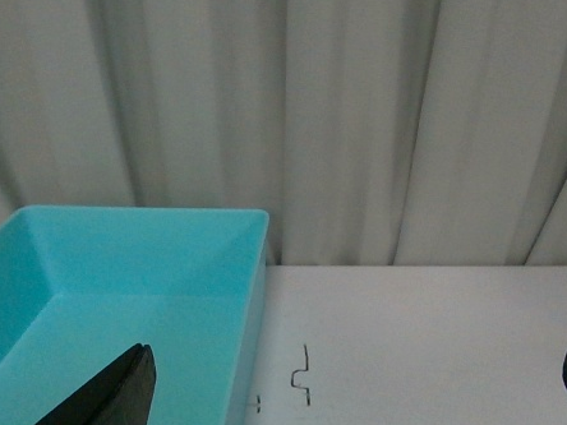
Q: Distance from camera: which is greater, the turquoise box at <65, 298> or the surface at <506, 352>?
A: The turquoise box at <65, 298>.
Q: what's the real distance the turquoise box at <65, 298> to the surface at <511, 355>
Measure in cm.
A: 43.9cm.
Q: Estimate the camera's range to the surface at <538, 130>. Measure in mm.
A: 470mm.
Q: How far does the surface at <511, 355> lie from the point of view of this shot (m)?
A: 0.445m.
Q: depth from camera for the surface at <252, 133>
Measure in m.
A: 0.491m.
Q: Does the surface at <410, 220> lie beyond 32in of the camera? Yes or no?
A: No.
